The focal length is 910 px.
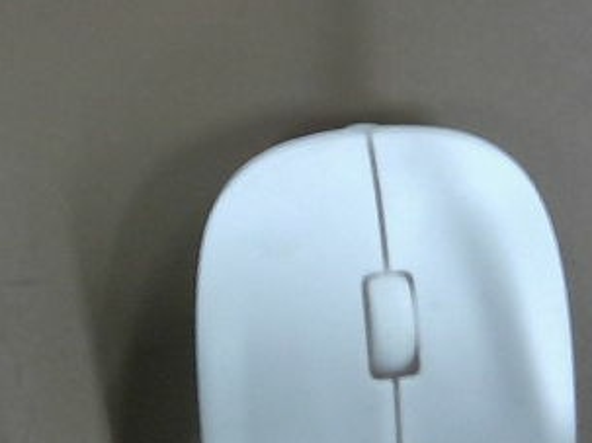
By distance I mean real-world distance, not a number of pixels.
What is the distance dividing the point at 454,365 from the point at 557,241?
3.3cm

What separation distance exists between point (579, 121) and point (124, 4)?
0.077 m

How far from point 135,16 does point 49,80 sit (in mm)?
17

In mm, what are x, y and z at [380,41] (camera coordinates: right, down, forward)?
(13, -29, 143)

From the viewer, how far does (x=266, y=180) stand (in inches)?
5.31

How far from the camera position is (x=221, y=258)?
0.135 m

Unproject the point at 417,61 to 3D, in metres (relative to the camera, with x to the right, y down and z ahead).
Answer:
(0.019, -0.026, 0.145)

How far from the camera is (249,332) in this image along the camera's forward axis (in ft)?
0.448

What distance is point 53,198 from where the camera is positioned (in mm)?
144

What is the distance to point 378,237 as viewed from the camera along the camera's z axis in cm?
13.6

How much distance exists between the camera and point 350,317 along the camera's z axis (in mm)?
137

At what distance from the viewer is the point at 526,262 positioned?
0.140 meters

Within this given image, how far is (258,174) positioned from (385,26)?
3.2cm

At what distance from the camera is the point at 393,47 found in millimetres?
144

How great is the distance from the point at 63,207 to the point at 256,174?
3.3 cm

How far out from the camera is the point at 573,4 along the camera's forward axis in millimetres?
145

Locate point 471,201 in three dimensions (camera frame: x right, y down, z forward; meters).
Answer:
(0.027, -0.003, 0.138)

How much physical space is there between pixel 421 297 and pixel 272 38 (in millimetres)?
46
